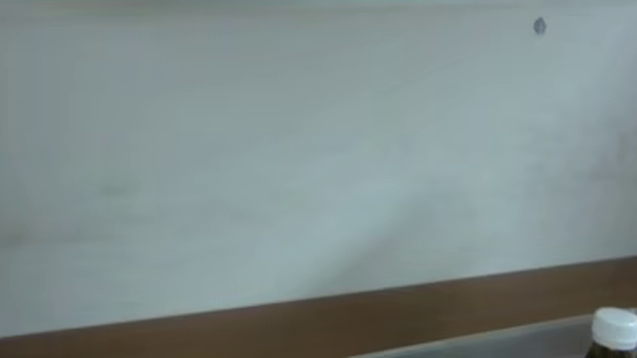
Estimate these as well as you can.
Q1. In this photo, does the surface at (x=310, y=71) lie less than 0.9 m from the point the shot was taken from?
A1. yes

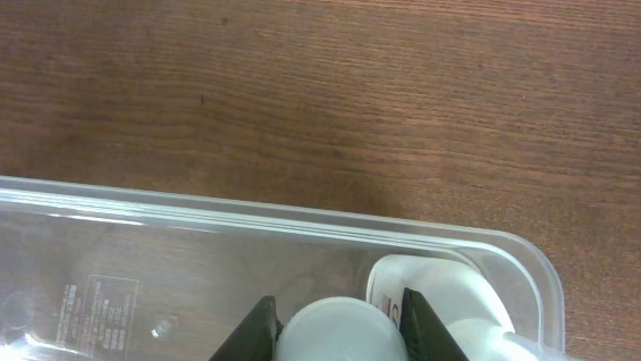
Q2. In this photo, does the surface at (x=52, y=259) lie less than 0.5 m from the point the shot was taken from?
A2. yes

